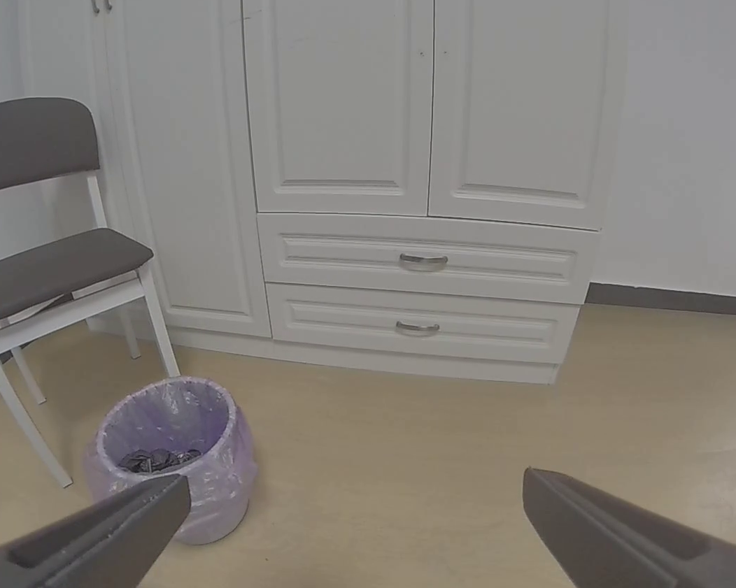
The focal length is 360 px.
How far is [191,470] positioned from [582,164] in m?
0.895

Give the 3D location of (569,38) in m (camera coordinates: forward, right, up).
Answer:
(0.568, 0.398, 0.497)

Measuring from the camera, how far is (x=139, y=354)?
1.032 m

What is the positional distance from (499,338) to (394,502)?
1.555 feet

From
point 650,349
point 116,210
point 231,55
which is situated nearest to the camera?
point 231,55

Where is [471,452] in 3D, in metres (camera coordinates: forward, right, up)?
(0.750, 0.233, -0.350)

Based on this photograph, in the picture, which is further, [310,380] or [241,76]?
[310,380]

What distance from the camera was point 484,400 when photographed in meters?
0.903

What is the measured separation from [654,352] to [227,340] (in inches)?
55.93

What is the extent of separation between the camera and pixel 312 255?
863 mm

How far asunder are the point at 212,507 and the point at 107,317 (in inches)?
39.04

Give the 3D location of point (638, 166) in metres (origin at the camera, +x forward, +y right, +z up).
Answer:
(1.111, 0.993, 0.467)

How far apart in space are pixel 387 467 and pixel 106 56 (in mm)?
1202

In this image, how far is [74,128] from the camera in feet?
2.272

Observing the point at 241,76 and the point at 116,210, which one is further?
the point at 116,210

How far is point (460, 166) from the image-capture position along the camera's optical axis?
0.723 meters

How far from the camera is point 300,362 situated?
104.1 cm

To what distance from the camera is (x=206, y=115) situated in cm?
73.9

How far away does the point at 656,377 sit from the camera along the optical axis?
946mm

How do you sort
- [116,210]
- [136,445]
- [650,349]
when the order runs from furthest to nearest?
[650,349]
[116,210]
[136,445]

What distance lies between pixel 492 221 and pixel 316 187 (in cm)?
39.6

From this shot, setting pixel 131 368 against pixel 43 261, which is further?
pixel 131 368

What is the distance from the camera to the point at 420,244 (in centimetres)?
80.8
